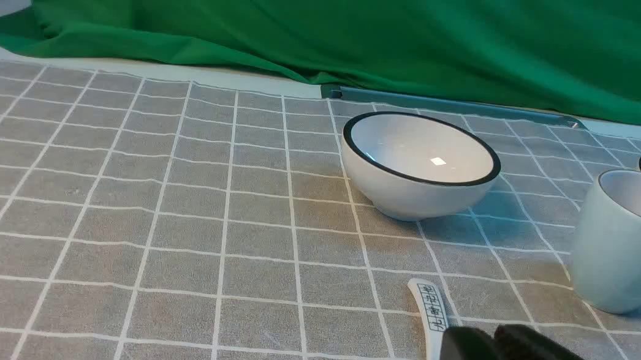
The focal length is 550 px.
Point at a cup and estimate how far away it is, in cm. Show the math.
Location: (619, 245)
Opposite edges: (615, 169), (615, 313)
Size in pixels = 313 - 169 = 144 px
Actual size: about 9.2 cm
Distance from the camera = focal length * actual size / size in pixels = 550 * 9.2 / 144 = 35.1 cm
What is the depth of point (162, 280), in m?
0.333
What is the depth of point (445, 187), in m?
0.364
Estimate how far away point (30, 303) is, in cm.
30.7
